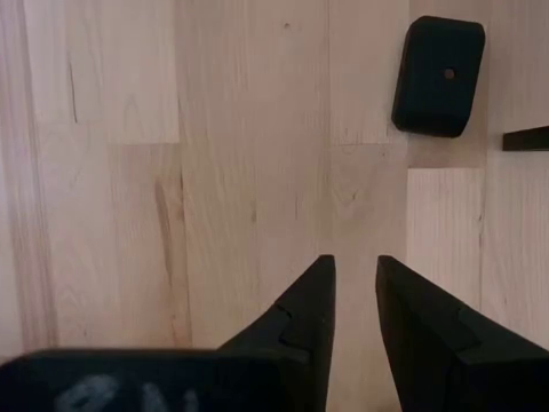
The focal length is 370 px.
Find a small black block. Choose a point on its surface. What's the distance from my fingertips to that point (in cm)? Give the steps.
Where the fingertips would meet: pixel (356, 268), depth ≈ 10.9 cm
Small black block: pixel (445, 41), depth ≈ 19.7 cm
Forward = object depth - fingertip depth = 19.7 - 10.9 = 8.8 cm
Right of the fingertips ≈ 5.7 cm
Down from the fingertips ≈ -10.7 cm
Distance = √(forward² + right² + down²) = √(8.8² + 5.7² + (-10.7)²) = 15.0 cm
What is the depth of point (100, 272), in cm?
24.5
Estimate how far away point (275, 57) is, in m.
0.22
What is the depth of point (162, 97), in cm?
22.8
